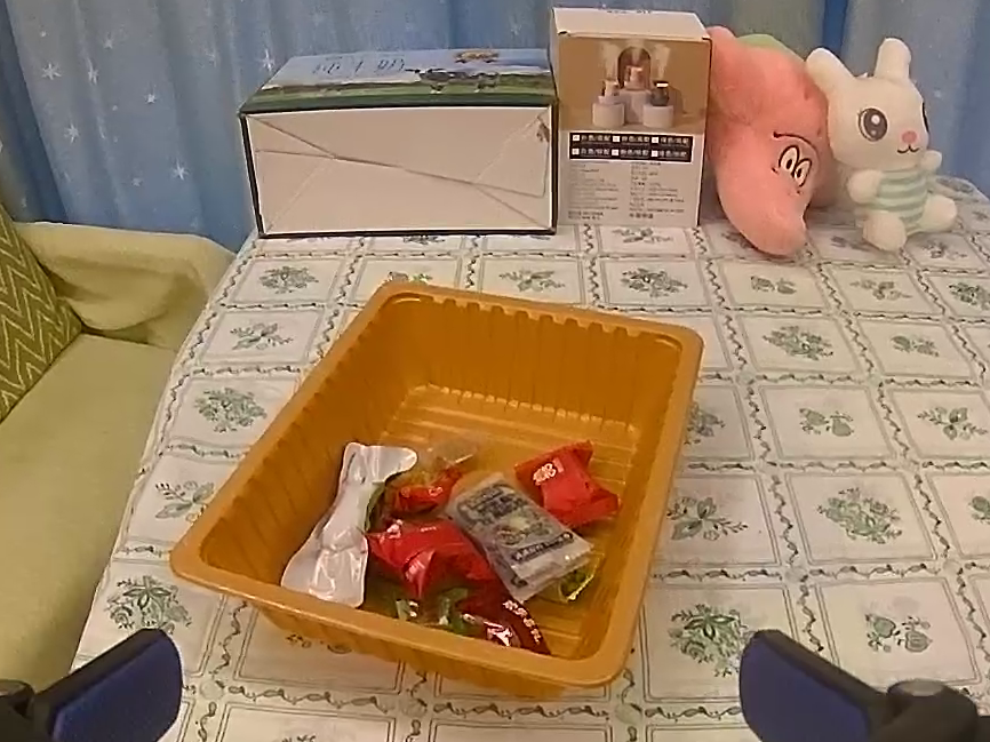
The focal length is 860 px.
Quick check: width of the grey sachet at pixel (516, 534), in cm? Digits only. 4.0
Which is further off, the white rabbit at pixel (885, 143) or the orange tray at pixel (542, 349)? white rabbit
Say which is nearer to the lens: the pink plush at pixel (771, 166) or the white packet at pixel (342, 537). white packet
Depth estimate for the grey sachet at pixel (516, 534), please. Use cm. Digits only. 43.9
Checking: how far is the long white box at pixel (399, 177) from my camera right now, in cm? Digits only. 73.0
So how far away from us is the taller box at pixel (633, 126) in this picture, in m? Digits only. 0.709
